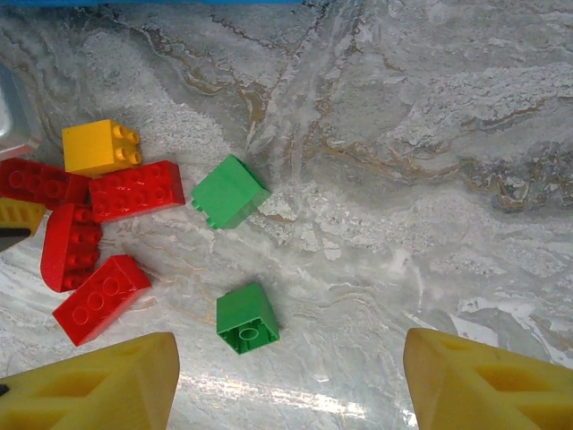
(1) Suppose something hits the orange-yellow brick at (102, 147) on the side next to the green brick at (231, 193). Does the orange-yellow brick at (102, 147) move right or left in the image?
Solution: Left.
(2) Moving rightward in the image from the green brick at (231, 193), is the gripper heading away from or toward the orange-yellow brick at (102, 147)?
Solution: Away from.
